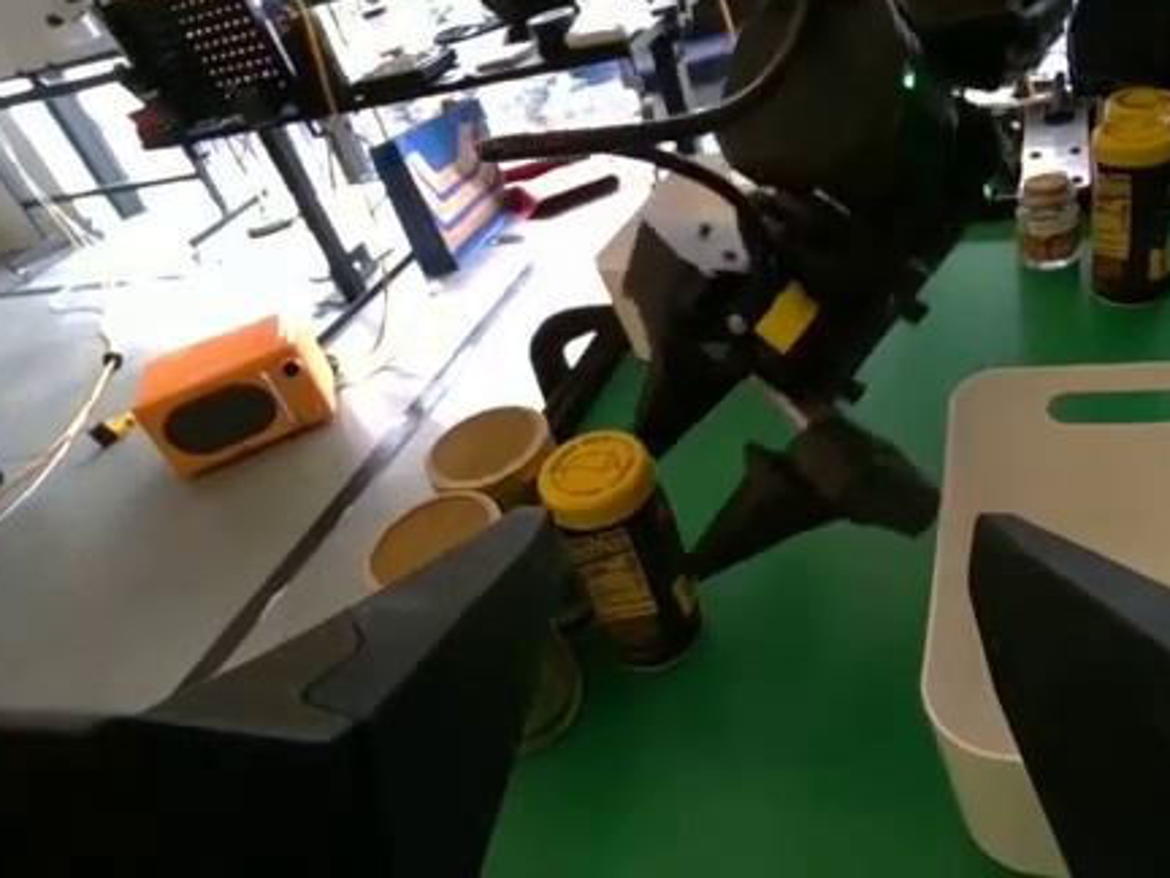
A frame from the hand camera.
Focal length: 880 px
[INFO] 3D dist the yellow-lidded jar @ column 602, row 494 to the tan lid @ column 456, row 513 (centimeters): 6.2
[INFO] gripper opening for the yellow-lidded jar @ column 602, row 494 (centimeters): 4.7
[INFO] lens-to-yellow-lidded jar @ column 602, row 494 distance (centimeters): 35.6
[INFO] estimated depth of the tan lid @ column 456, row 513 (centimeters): 36.2
